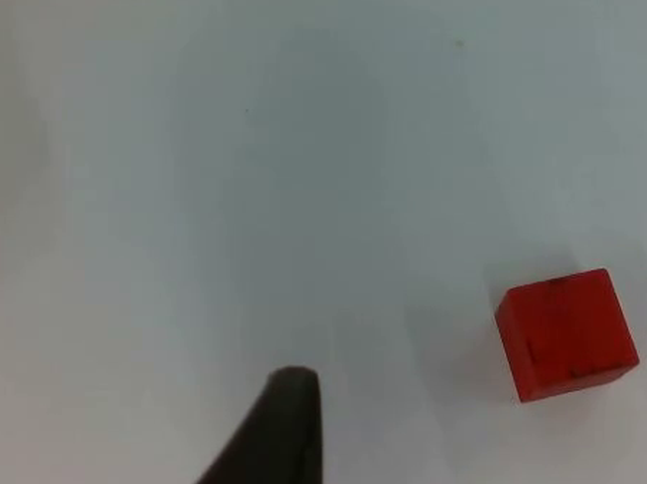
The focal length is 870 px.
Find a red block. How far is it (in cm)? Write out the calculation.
Location: (565, 333)
Edges: (505, 349), (626, 318)
Size in the image = √((626 − 505)² + (349 − 318)²) = 125 px
Actual size ≈ 6.3 cm
Distance = focal length × actual size / size in the image = 870 × 6.3 / 125 = 43.8 cm
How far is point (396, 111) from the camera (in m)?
0.518
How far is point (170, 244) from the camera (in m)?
0.487
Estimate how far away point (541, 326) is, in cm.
41.7
